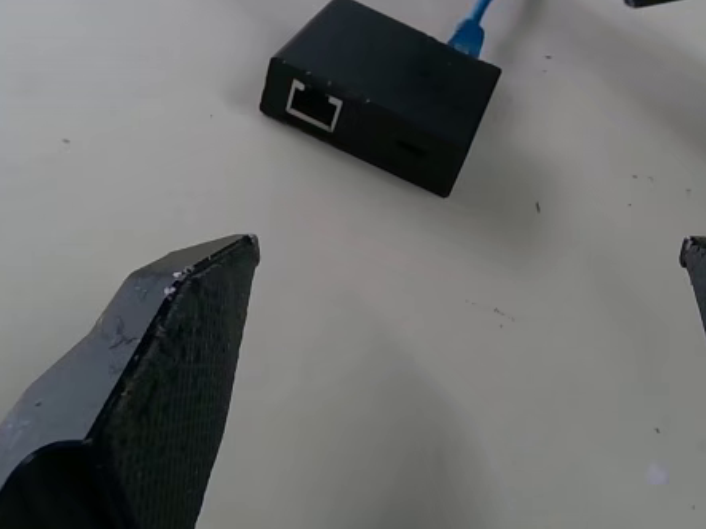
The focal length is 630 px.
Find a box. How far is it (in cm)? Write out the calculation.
Location: (383, 93)
Opposite edges: (284, 45), (473, 134)
Size in the image = sqrt((473 - 284)**2 + (134 - 45)**2) = 209 px
Real size ~ 5.5 cm
Depth = focal length * real size / size in the image = 630 * 5.5 / 209 = 16.6 cm
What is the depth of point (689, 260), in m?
0.104
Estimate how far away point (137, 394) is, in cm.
6.2
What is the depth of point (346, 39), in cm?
17.7
